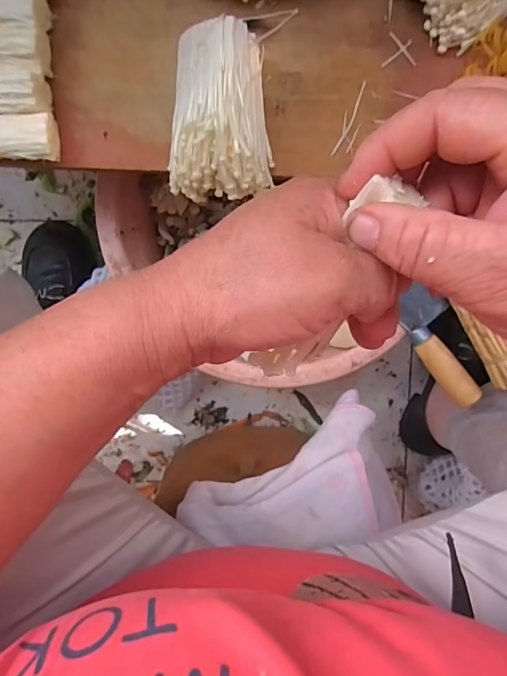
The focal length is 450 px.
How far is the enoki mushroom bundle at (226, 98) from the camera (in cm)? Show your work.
Edges: (211, 18), (230, 199)
True size ≈ 13.8 cm
Size in the image = sqrt((230 - 211)^2 + (199 - 18)^2) = 182 px
Depth = focal length * true size / size in the image = 450 * 13.8 / 182 = 34.1 cm
